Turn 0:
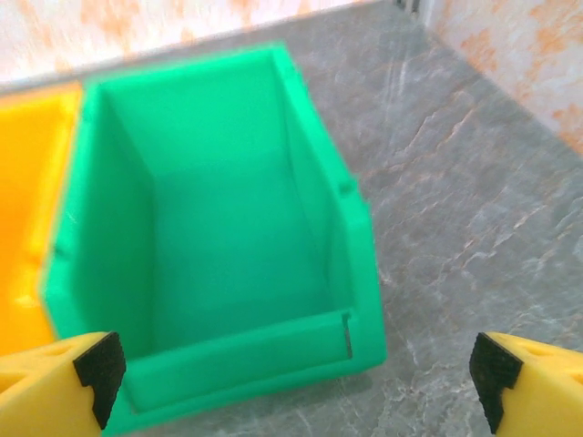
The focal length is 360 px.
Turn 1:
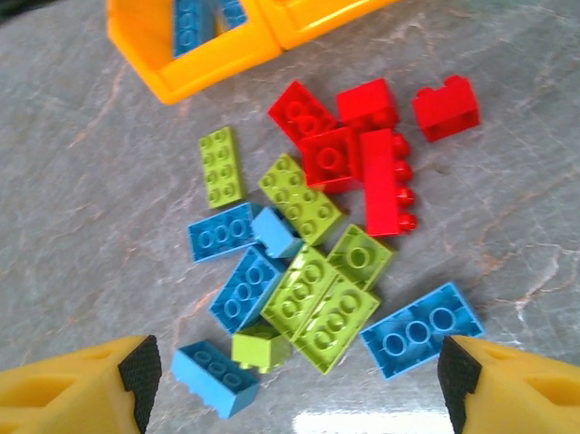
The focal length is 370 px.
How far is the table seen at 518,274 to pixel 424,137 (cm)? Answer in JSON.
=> {"estimate_cm": 9.9}
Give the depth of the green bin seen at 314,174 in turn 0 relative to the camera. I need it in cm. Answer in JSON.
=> {"estimate_cm": 17.0}
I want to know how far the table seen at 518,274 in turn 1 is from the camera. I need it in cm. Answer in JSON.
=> {"estimate_cm": 20.4}
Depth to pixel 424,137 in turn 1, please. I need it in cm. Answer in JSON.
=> {"estimate_cm": 23.4}
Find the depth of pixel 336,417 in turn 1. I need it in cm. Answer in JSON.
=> {"estimate_cm": 25.1}
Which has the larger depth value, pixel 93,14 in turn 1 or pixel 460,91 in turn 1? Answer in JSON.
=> {"estimate": "pixel 93,14 in turn 1"}
